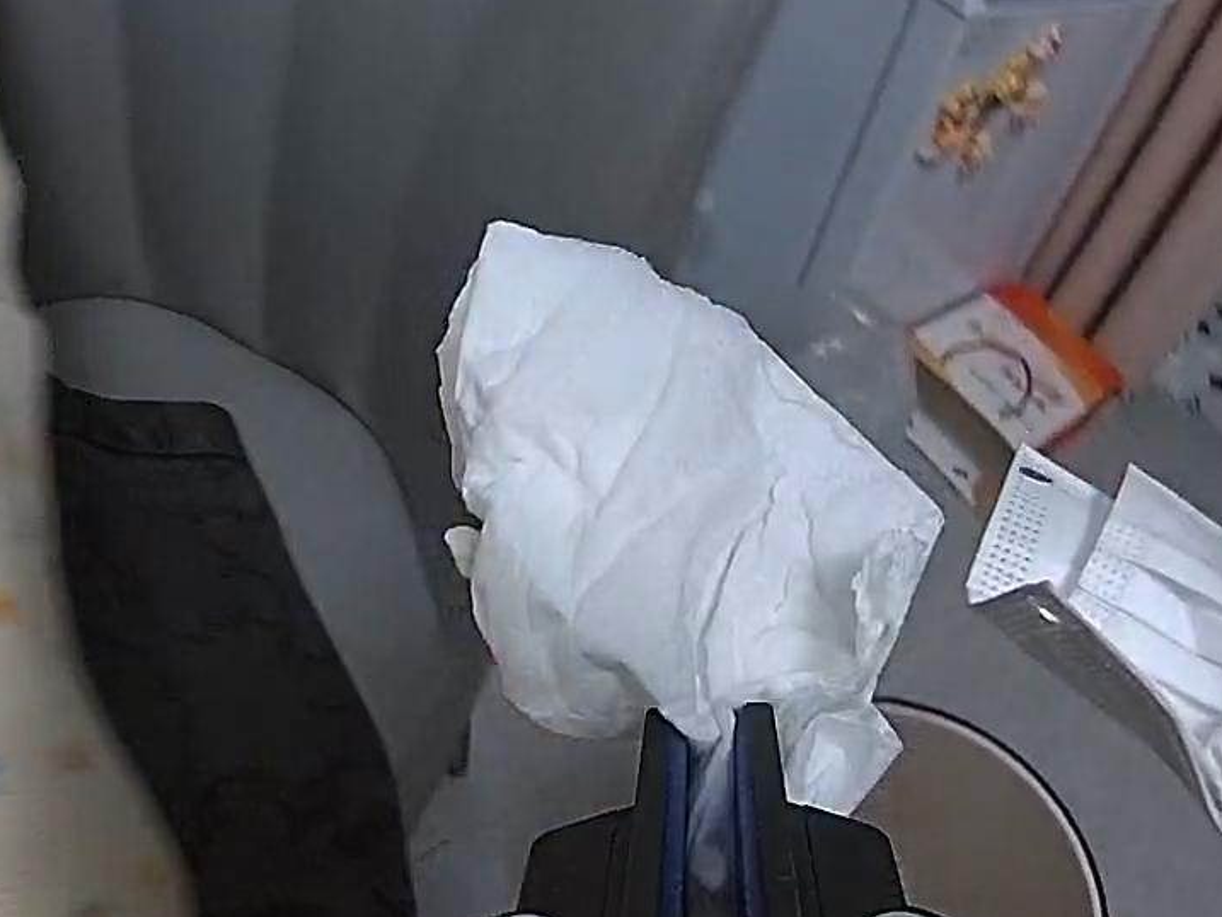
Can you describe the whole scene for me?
A gripper at the bottom holds a crumpled white, tissue-like sheet in the middle of the view. To the right are an orange and white box, some white pleated items that look like face masks, and part of a round brownish object with a dark rim. On the left are a grey curtain-like backdrop, a rounded grey shape with something dark on it, and a blurry cream-coloured edge.
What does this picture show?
A black gripper with blue inner pads is holding up a crumpled white tissue in a cluttered indoor spot.
How much is the width of the crumpled white tissue at x=667, y=525?
6.6 centimetres
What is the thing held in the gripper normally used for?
Wiping or blowing your nose
In this picture, how far from the camera is the mask at x=1144, y=611?
It's roughly 20.8 centimetres from the lens.
